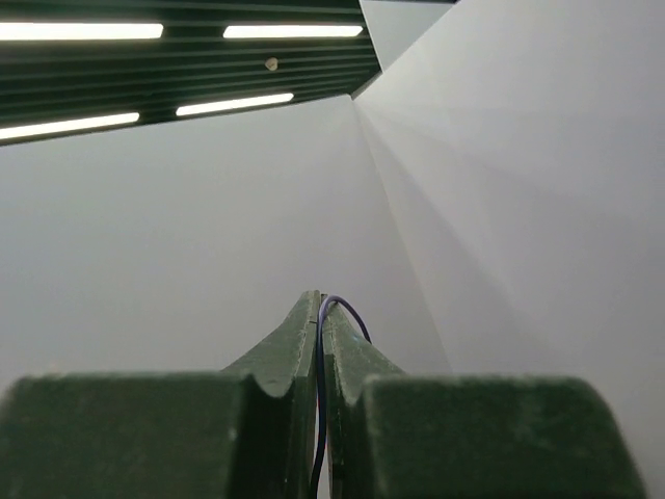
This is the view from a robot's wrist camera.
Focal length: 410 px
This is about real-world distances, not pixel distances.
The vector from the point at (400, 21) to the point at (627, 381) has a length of 1.04 m.
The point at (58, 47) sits 2.22 m from the camera.
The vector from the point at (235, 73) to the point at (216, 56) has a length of 0.34 m.
